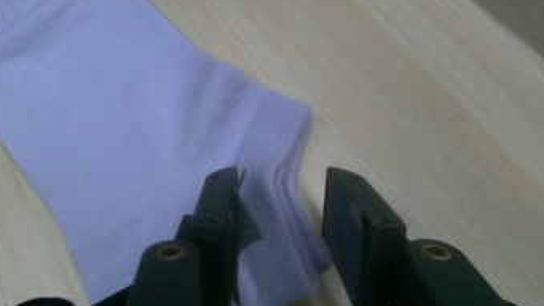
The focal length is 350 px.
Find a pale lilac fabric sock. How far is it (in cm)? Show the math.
Position in the image: (117, 112)
Endpoints: (46, 204), (253, 81)
Span in pixels = √((253 - 46)² + (204 - 81)²) = 241 px
Real span ≈ 9.2 cm
Depth = focal length × real span / span in pixels = 350 × 9.2 / 241 = 13.4 cm
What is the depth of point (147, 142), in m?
0.134
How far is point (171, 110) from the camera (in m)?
0.137
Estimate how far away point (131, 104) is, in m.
0.141
